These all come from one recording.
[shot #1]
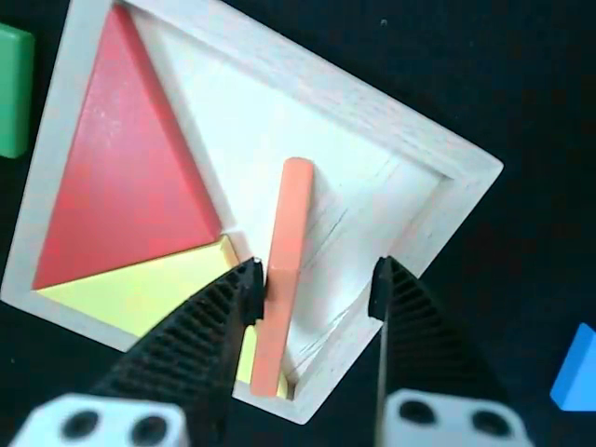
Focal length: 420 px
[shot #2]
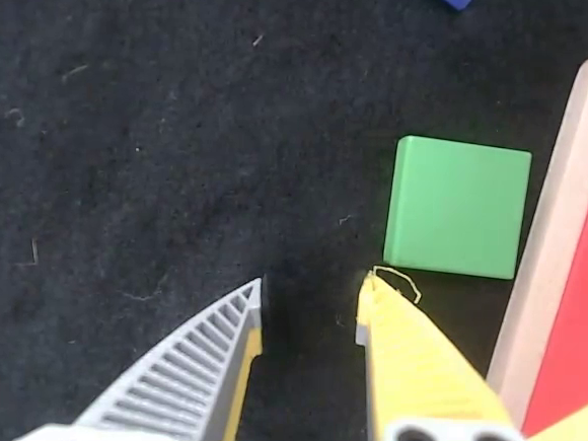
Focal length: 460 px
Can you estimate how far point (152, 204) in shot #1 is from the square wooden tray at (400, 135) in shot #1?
About 75 millimeters.
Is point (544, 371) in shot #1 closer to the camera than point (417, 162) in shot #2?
No.
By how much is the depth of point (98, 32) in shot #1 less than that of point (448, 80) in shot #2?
21 millimeters.
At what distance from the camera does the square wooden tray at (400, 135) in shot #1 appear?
About 119 millimeters.
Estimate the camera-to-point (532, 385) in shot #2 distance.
About 126 millimeters.
